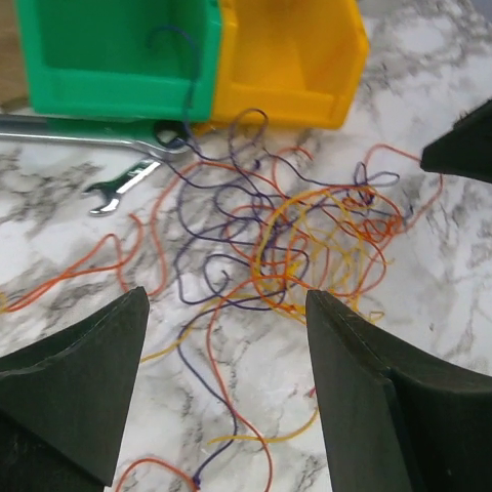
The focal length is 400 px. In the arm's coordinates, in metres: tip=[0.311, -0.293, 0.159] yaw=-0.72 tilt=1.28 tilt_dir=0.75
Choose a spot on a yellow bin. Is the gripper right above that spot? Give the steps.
Yellow bin: pixel (292, 55)
Spot straight below the gripper: (173, 352)
Offset right in the image ~ 0.093 m
Offset up in the image ~ 0.280 m
Image right, in the arm's axes = (cos(yaw), sin(yaw)) = (cos(-0.72), sin(-0.72)) = (0.752, -0.659)
Image up, in the arm's axes = (-sin(yaw), cos(yaw)) = (0.659, 0.752)
Move = offset right * image right + offset up * image up = 0.093 * (0.752, -0.659) + 0.280 * (0.659, 0.752) = (0.254, 0.149) m
Target = tip + move = (0.311, -0.293) + (0.254, 0.149) = (0.565, -0.144) m
Length of the move = sqrt(0.254**2 + 0.149**2) = 0.294 m
Lined up (within 0.02 m)? 0.294 >= 0.02, so no
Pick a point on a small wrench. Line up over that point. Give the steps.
Small wrench: pixel (113, 190)
Spot straight below the gripper: (173, 352)
Offset right in the image ~ -0.053 m
Offset up in the image ~ 0.113 m
Image right, in the arm's axes = (cos(yaw), sin(yaw)) = (cos(-0.72), sin(-0.72)) = (0.752, -0.659)
Image up, in the arm's axes = (-sin(yaw), cos(yaw)) = (0.659, 0.752)
Move = offset right * image right + offset up * image up = -0.053 * (0.752, -0.659) + 0.113 * (0.659, 0.752) = (0.035, 0.120) m
Target = tip + move = (0.311, -0.293) + (0.035, 0.120) = (0.346, -0.173) m
Length of the move = sqrt(0.035**2 + 0.120**2) = 0.125 m
Lined up to begin with (within 0.02 m)? 0.125 >= 0.02, so no
